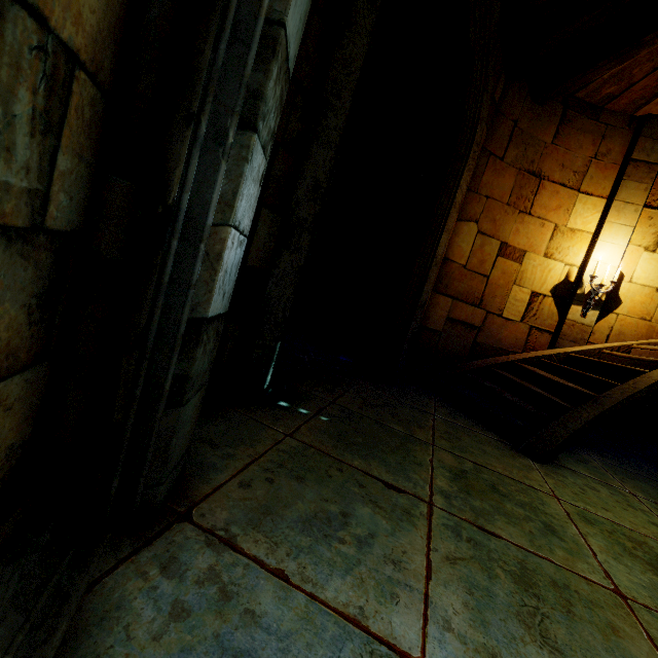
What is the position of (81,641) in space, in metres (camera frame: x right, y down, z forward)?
(-0.72, 0.91, 0.96)

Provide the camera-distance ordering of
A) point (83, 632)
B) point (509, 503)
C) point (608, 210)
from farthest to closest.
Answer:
1. point (608, 210)
2. point (509, 503)
3. point (83, 632)

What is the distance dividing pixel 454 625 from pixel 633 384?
4.07m

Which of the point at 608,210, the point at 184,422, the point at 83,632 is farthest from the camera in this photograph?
the point at 608,210

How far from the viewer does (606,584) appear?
1.97m

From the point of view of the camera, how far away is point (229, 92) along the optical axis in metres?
1.14

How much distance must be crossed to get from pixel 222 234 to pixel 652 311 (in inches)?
303

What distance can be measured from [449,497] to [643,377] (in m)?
3.32

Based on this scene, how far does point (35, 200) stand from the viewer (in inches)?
30.4

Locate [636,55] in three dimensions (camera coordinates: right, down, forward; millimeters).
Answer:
(4022, -3578, 4297)

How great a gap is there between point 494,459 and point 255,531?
284 centimetres

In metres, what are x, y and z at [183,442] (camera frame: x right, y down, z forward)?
(-0.67, 0.52, 1.51)

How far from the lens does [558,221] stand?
20.0 ft

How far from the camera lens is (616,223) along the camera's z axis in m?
5.87

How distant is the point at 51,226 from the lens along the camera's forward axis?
2.83ft

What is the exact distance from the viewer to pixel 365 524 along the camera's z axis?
1834 mm

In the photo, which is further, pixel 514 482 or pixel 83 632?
pixel 514 482

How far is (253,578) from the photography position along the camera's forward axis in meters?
1.32

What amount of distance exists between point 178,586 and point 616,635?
81.4 inches

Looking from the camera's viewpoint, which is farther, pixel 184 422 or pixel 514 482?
pixel 514 482

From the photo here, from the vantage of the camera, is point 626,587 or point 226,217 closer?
point 226,217

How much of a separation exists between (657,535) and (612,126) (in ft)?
21.6

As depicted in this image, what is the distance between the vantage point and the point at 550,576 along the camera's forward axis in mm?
1889
